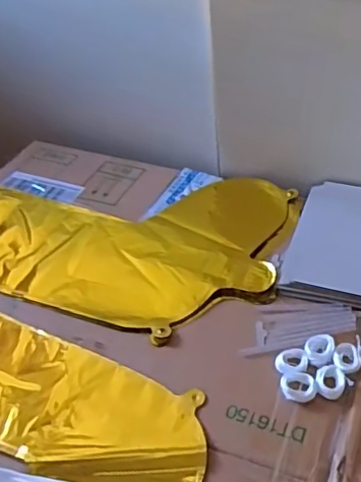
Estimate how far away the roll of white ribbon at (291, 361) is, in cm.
47.8
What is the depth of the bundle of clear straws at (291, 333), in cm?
50.8
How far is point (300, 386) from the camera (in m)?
0.454
